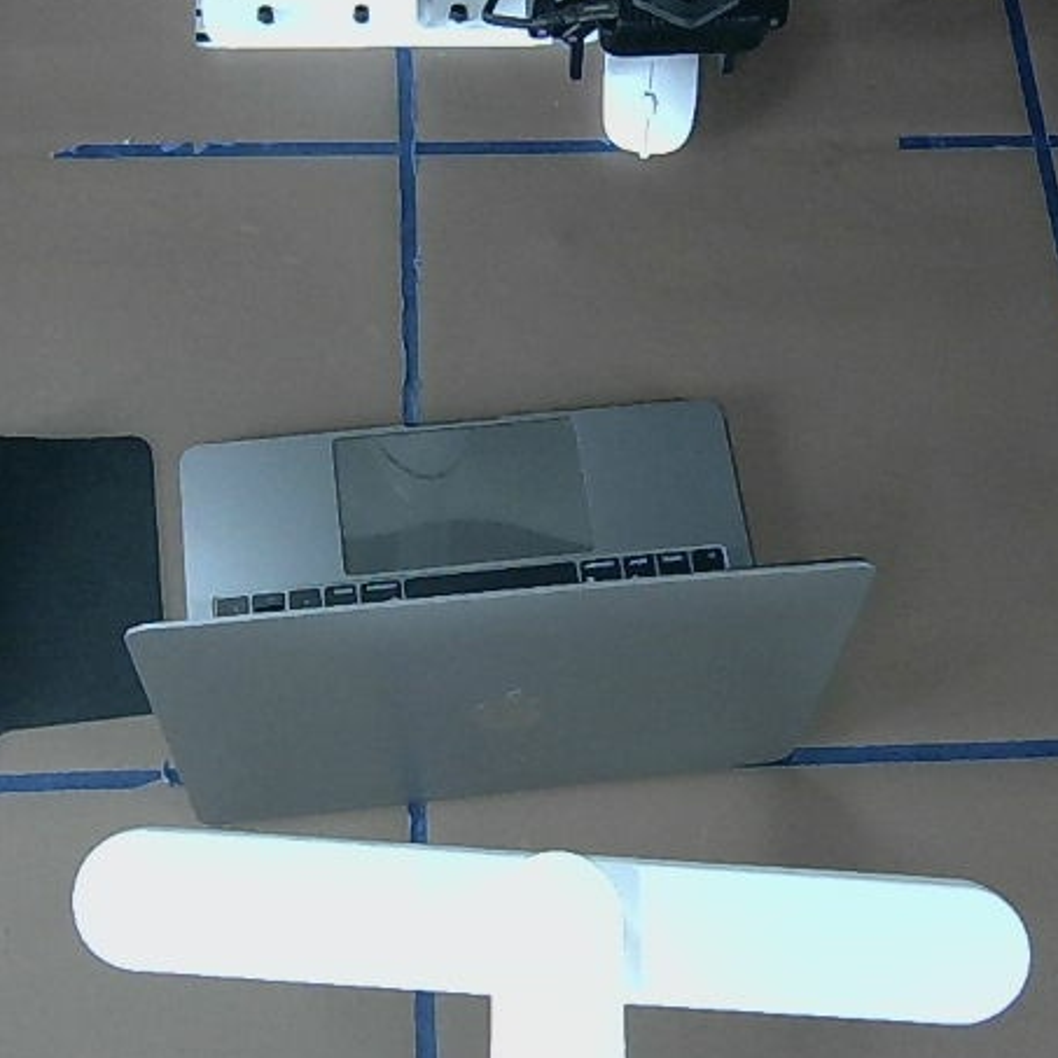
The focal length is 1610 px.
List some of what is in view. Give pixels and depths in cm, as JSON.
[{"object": "grey laptop", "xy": [536, 610], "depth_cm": 65.6}]
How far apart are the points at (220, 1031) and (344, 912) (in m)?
0.352
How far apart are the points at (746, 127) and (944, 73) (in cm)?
14.1
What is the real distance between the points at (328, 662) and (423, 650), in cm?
4.0
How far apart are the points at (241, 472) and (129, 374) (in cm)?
9.9
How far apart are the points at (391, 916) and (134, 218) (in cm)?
62.5
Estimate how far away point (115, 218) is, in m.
0.969
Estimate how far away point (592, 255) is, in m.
0.970
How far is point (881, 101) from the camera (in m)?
1.026
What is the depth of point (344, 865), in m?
0.468
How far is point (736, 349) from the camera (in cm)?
95.3
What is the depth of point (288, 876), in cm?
46.5
